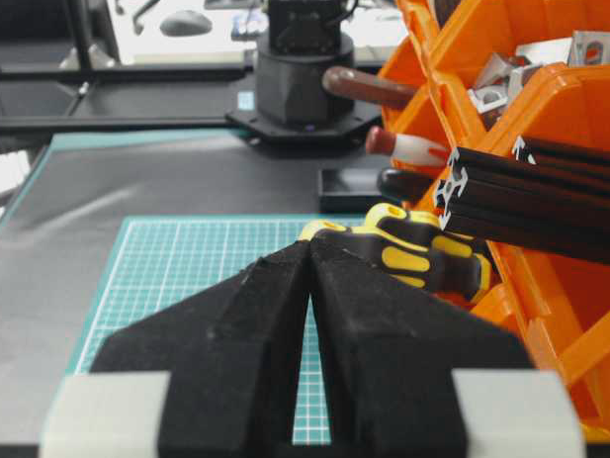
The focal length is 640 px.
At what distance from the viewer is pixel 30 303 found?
1.697ft

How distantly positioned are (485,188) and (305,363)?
0.30 m

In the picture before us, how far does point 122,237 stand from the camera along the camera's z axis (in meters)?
0.58

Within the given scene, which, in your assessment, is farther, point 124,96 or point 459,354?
point 124,96

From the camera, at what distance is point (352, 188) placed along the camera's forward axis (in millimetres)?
591

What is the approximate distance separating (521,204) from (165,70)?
2.447ft

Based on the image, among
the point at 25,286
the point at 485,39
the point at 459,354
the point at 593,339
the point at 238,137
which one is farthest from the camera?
the point at 238,137

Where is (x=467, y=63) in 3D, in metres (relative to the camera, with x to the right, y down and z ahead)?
(0.077, -0.078, 0.307)

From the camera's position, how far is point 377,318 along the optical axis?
0.280 ft

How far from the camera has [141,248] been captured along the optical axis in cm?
56.3

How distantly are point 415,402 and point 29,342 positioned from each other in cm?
47.6

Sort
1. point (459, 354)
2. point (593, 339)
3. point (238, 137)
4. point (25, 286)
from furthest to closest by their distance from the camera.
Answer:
point (238, 137) > point (25, 286) > point (593, 339) > point (459, 354)

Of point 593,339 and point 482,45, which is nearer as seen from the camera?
point 593,339

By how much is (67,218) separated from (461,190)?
19.63 inches

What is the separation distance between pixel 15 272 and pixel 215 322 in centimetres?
52.2

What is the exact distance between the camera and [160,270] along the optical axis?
539 millimetres

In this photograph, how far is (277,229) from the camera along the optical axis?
0.58 metres

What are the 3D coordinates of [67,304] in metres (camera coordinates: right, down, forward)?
(-0.191, 0.060, 0.514)

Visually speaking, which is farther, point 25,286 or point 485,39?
point 25,286

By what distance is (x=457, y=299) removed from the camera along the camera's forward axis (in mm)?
321

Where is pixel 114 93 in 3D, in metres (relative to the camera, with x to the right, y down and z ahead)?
(-0.247, -0.175, 0.830)

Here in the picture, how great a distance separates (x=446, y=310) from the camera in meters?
0.09

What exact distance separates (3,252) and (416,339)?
1.863 ft
